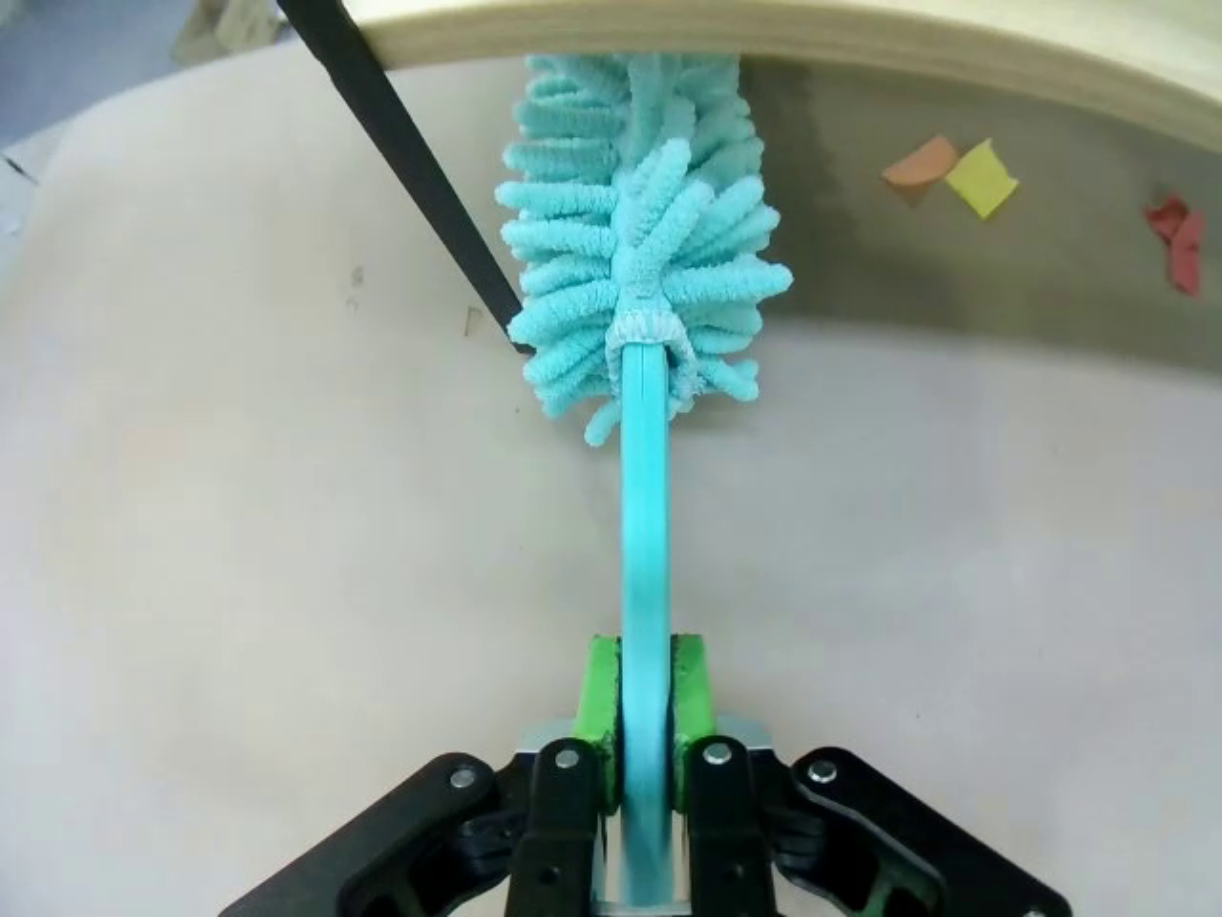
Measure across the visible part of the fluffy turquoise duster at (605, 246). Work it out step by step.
Physical size ≈ 5.7 cm
Edge pixels: (516, 255), (771, 231)
Size in the image = sqrt((771 - 516)^2 + (255 - 231)^2) = 256 px
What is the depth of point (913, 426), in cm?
23.6
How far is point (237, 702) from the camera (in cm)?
24.9
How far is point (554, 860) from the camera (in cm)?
8.2
